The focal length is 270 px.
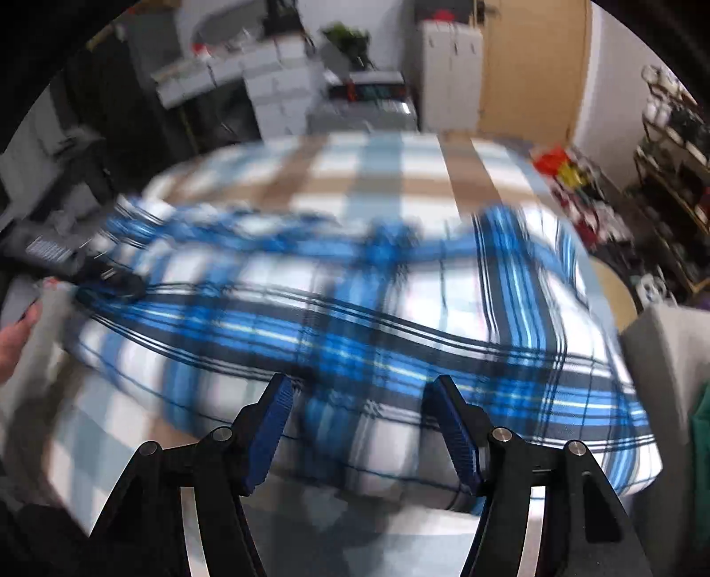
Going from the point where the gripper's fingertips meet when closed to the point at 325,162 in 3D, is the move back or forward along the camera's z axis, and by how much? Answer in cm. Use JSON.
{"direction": "forward", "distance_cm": 22.9}

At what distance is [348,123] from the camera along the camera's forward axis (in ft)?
3.071

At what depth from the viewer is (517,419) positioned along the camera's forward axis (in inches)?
4.30

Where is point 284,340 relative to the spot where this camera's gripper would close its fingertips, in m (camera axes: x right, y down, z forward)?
(-0.040, -0.020, 0.002)

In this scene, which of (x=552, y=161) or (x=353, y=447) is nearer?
(x=353, y=447)

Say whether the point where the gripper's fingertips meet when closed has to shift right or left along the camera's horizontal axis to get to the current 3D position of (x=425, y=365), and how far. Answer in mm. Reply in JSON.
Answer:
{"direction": "right", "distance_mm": 28}

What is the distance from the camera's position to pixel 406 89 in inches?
32.26

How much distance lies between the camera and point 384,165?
1.118ft

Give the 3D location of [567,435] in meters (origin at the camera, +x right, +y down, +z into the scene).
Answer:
(0.103, 0.065, 0.098)

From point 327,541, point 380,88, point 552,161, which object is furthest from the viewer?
point 552,161

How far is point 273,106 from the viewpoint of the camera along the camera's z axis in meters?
1.064

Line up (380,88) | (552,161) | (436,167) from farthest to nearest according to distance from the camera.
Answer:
(552,161), (380,88), (436,167)

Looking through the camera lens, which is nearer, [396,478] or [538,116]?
[396,478]

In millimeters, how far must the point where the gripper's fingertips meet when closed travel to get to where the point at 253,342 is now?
60

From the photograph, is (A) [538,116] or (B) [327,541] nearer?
(B) [327,541]

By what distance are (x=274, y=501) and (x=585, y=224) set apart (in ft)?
3.695

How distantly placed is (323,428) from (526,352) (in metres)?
0.105

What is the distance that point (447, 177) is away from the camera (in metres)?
0.317

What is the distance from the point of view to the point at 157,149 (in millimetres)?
1159

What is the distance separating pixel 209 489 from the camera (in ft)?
0.155

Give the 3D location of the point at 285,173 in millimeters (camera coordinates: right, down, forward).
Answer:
(-113, -191, 348)

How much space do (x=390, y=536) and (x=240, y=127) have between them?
1.764m

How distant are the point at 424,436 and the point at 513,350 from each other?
0.060m

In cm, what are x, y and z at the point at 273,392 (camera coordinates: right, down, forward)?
(-3.4, 3.2, 9.5)

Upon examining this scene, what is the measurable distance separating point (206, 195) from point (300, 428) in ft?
1.242

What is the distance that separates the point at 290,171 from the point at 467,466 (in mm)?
398

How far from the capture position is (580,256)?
0.225m
